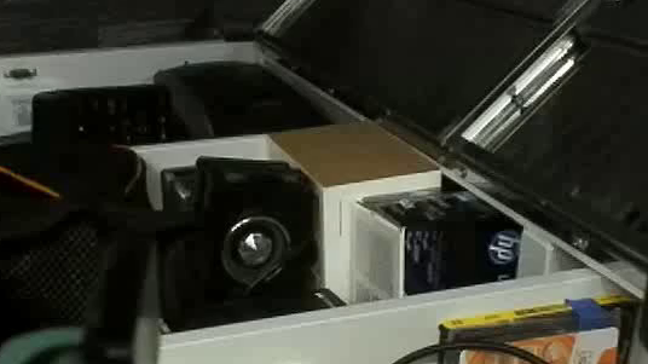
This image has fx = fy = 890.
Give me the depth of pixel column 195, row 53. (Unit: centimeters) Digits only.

104.5

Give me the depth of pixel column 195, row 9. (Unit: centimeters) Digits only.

124.8

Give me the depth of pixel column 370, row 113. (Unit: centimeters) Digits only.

82.8

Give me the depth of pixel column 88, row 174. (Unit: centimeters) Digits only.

69.2

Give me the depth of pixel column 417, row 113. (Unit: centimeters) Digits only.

78.6

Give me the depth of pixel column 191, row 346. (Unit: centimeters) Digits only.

52.0

